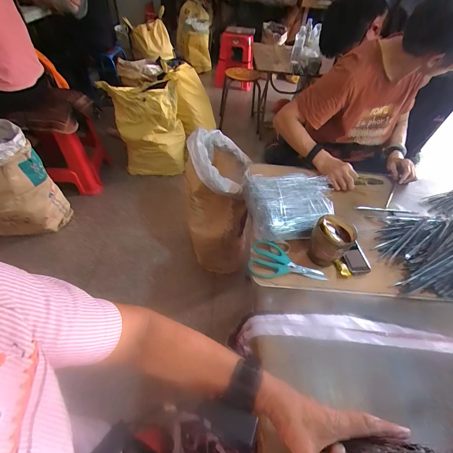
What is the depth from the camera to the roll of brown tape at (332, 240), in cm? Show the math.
Edges: (342, 219), (317, 264)
True size parallel to the image plane ≈ 12.4 cm
Apparent size = sqrt((342 - 317)^2 + (264 - 219)^2) = 51 px
Focal length ≈ 250 px
Depth = focal length * true size / apparent size = 250 * 12.4 / 51 = 60.8 cm
